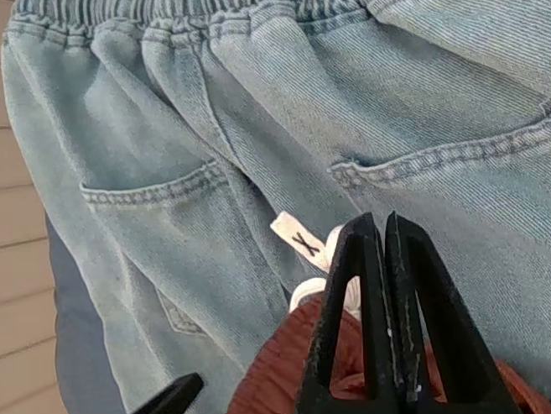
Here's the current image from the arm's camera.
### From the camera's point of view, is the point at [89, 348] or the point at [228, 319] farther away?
The point at [89, 348].

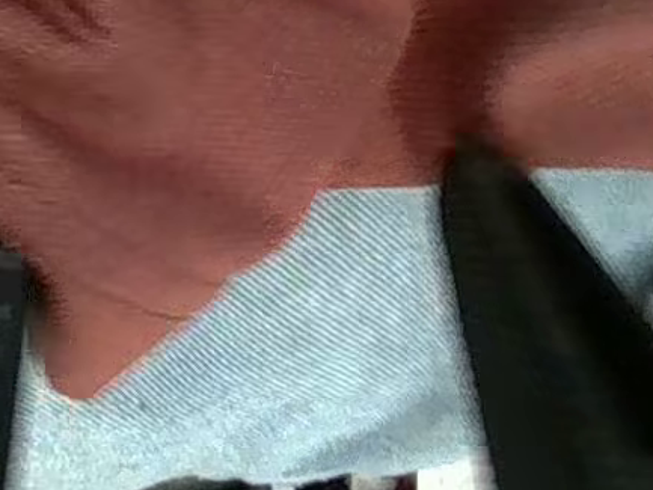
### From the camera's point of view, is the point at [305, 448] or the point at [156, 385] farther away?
The point at [305, 448].

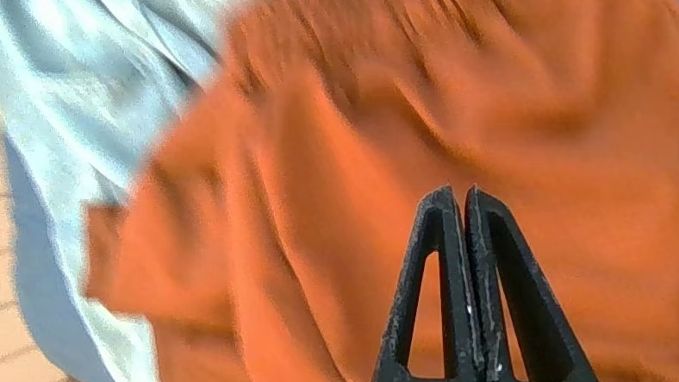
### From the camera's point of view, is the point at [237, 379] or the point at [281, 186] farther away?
The point at [237, 379].

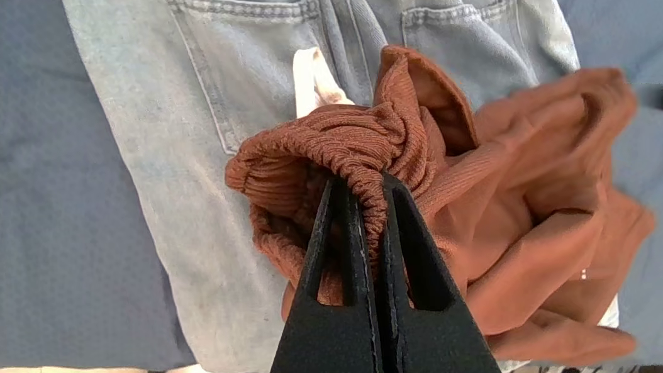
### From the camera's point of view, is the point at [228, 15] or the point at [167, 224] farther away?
The point at [167, 224].

